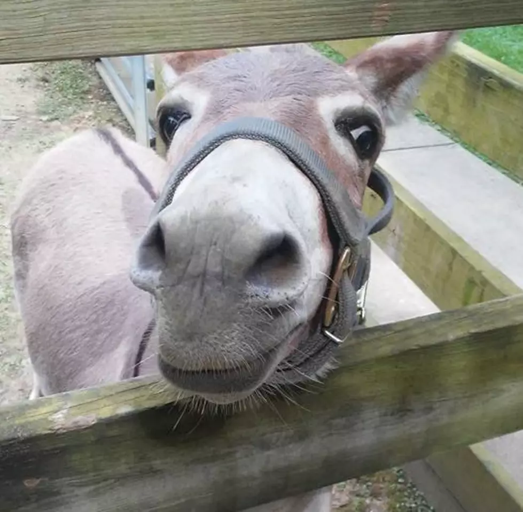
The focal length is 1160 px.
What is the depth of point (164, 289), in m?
0.864
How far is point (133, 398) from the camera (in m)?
0.894
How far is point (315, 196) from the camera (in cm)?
96.9
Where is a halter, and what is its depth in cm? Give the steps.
Pixel: (340, 220)
Edges: (252, 117), (354, 327)
Apparent span = √((354 − 252)² + (327 − 117)²) = 233 px
Actual span ≈ 20.0 cm
Depth = focal length × actual span / apparent span = 1160 × 20.0 / 233 = 99.6 cm
